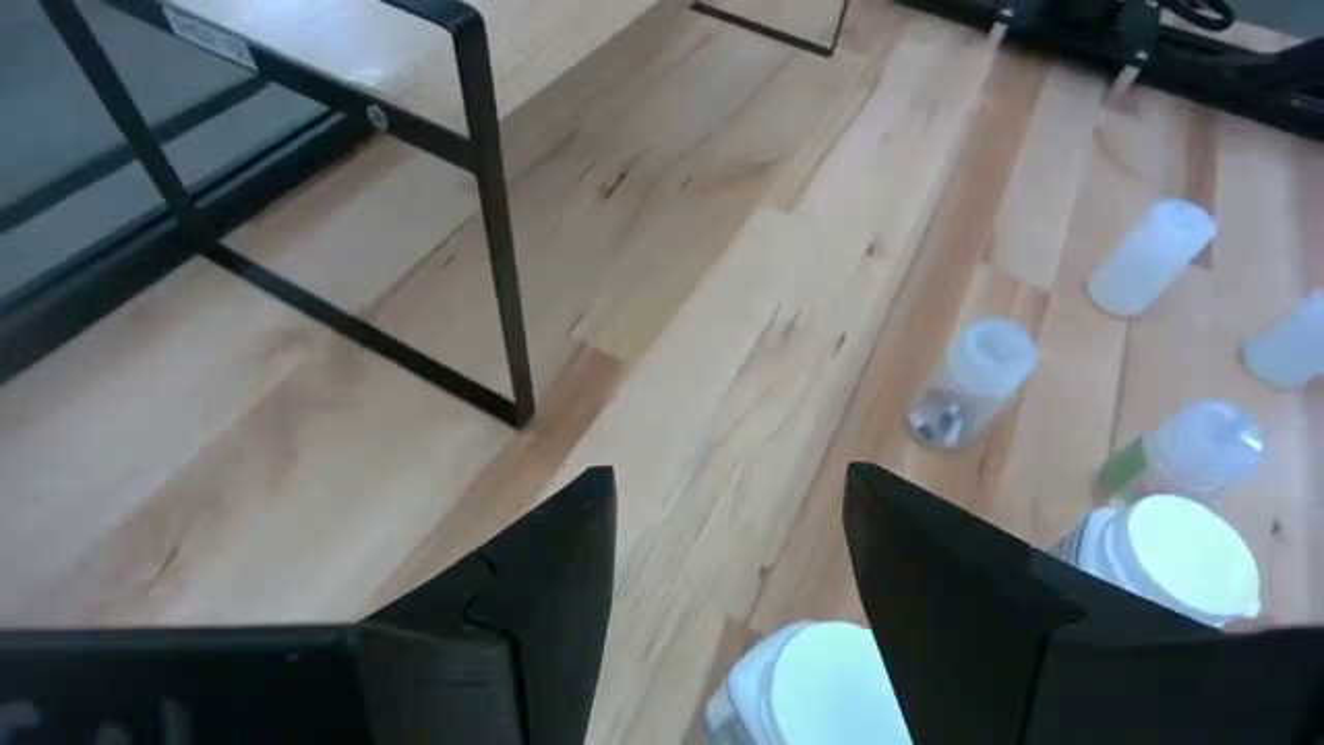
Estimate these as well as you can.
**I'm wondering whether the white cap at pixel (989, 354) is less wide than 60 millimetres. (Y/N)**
Y

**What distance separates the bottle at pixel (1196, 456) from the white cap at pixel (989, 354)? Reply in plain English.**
The distance of the bottle at pixel (1196, 456) from the white cap at pixel (989, 354) is about 87 millimetres.

